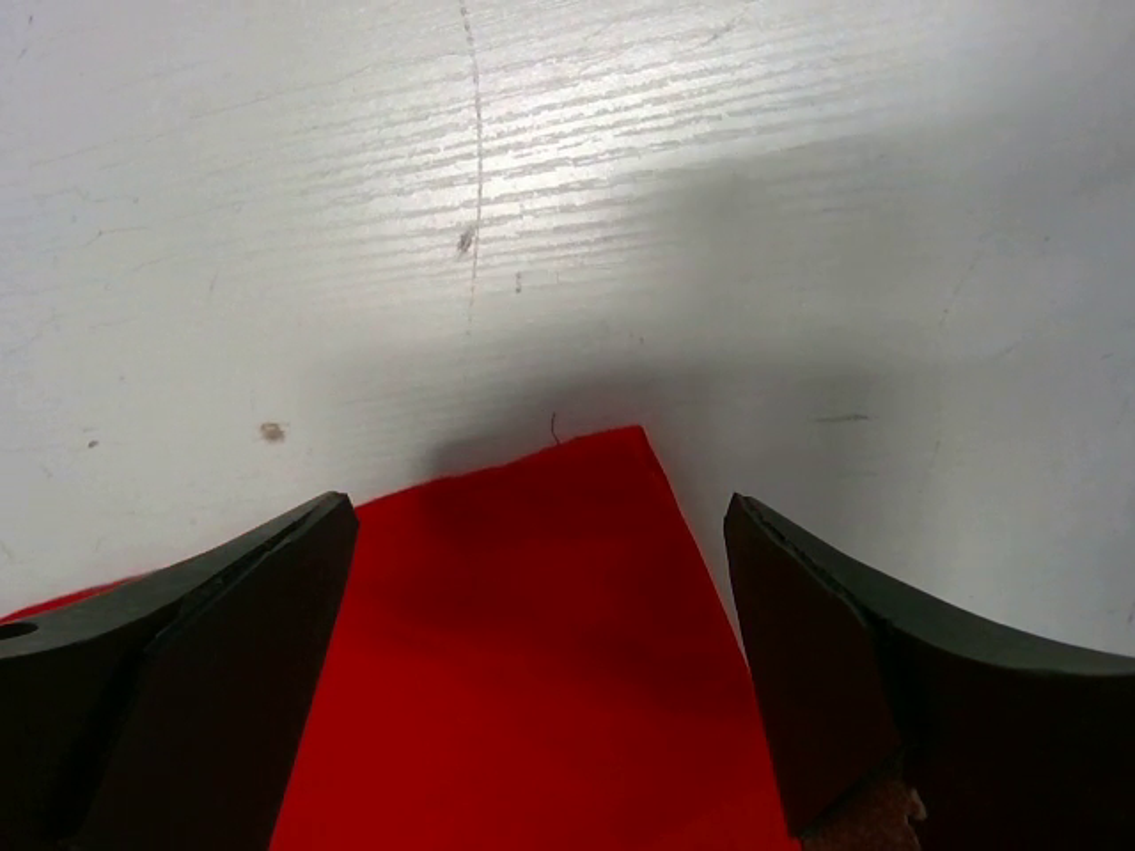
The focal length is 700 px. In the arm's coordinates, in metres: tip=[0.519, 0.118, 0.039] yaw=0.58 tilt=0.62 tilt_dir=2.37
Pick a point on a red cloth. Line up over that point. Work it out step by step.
Red cloth: pixel (534, 687)
Going straight down, the gripper lands at: (559, 472)
Offset right in the image: about -0.007 m
Offset up in the image: about -0.064 m
Image right, in the arm's axes = (cos(yaw), sin(yaw)) = (cos(0.58), sin(0.58)) = (0.836, 0.548)
Image up, in the arm's axes = (-sin(yaw), cos(yaw)) = (-0.548, 0.836)
Move = offset right * image right + offset up * image up = -0.007 * (0.836, 0.548) + (-0.064) * (-0.548, 0.836) = (0.029, -0.057) m
New position = tip + move = (0.519, 0.118) + (0.029, -0.057) = (0.548, 0.061) m
Distance to move = sqrt(0.029^2 + (-0.057)^2) = 0.064 m
Already lined up (within 0.02 m)? 0.064 >= 0.02, so no
